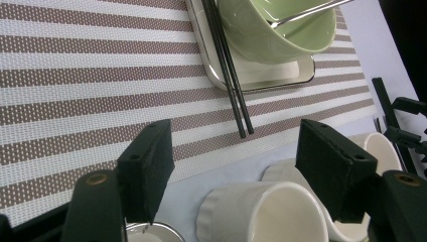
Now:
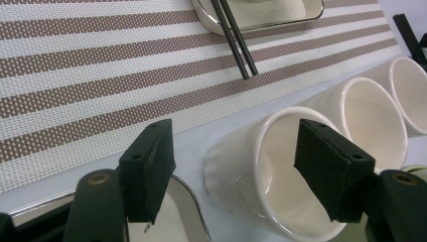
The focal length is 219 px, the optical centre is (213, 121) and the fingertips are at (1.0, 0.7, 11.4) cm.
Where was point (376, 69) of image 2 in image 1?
[355, 138]
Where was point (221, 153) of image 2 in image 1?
[215, 209]
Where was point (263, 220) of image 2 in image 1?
out of view
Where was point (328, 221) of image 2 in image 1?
out of view
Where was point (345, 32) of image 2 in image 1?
[331, 91]
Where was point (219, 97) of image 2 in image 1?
[216, 148]
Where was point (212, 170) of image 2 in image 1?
[206, 223]
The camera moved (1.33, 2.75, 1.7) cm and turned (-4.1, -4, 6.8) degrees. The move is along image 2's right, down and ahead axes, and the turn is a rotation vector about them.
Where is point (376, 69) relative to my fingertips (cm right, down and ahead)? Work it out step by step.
In image 1: (355, 138)
Lens distortion: small
Corrected for the turn = (355, 138) rotated by (4.1, 4, -6.8) degrees = (378, 104)
Shift in y = 104 - 69 = 35 px
Pixels from centre = 104 - 121 = -17 px
Depth = (focal length * move down - pixels from centre * move ahead) / shift = (219 * 2.75 - (-17) * 1.7) / 35 = (602.25 - (-28.9)) / 35 = 631.15 / 35 = 18.0 cm
Right of the camera = (x - centre x) * depth / focal length = (376 - 213) * 18.0 / 219 = 13.4 cm
Down from the camera = (y - centre y) * depth / focal length = (69 - 121) * 18.0 / 219 = -4.3 cm
Offset = (right, down, depth) - fingertips = (13.4, -4.3, 18.0) - (1.0, 0.7, 11.4) = (12.4, -5.0, 6.6) cm
Between the fingers? no
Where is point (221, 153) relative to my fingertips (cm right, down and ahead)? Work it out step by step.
In image 1: (215, 209)
Lens distortion: small
Corrected for the turn = (215, 209) rotated by (4.1, 4, -6.8) degrees = (239, 190)
Shift in y = 190 - 153 = 37 px
Pixels from centre = 190 - 121 = 69 px
Depth = (focal length * move down - pixels from centre * move ahead) / shift = (219 * 2.75 - 69 * 1.7) / 37 = (602.25 - 117.3) / 37 = 484.95 / 37 = 13.1 cm
Right of the camera = (x - centre x) * depth / focal length = (221 - 213) * 13.1 / 219 = 0.5 cm
Down from the camera = (y - centre y) * depth / focal length = (153 - 121) * 13.1 / 219 = 1.9 cm
Offset = (right, down, depth) - fingertips = (0.5, 1.9, 13.1) - (1.0, 0.7, 11.4) = (-0.5, 1.2, 1.7) cm
Between the fingers? maybe
